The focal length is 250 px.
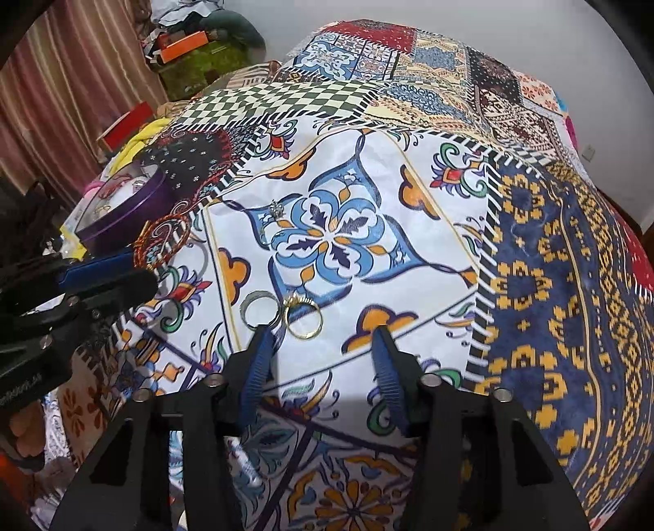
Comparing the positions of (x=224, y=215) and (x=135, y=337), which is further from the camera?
(x=224, y=215)

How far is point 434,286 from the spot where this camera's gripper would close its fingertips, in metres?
0.069

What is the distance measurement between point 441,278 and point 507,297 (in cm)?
4.4

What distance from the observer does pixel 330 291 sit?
13.5cm

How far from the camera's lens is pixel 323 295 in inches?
5.30

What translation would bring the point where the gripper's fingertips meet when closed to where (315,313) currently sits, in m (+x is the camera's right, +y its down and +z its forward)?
(-0.003, -0.014, 0.001)

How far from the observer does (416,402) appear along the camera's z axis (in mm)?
70

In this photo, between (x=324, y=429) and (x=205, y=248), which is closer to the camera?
(x=324, y=429)

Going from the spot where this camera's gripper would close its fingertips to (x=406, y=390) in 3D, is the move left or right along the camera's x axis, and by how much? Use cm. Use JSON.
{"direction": "right", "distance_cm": 2.9}

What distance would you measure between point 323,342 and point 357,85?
25.8cm

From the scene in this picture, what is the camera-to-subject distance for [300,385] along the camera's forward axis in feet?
0.365

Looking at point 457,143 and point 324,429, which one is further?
point 457,143

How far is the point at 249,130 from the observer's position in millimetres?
212

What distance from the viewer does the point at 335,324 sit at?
0.127 meters

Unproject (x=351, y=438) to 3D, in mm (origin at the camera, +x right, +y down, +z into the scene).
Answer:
(15, 77, 97)

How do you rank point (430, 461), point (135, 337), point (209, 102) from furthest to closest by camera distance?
point (209, 102), point (135, 337), point (430, 461)

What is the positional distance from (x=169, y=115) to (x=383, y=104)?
2.791 ft

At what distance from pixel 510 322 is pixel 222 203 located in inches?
7.90

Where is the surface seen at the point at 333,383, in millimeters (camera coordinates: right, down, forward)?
(7, 54, 112)

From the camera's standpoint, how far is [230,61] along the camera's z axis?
1107 mm

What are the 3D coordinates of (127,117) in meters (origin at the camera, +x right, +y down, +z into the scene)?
(-0.845, -0.678, 0.716)

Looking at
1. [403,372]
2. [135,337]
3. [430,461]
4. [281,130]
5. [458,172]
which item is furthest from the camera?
[281,130]

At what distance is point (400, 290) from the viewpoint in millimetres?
132

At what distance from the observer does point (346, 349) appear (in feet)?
0.393

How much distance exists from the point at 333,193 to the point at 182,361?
0.459 ft

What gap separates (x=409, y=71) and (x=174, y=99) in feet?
5.257

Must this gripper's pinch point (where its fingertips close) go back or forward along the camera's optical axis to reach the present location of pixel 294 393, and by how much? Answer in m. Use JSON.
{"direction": "back", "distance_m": 0.020}
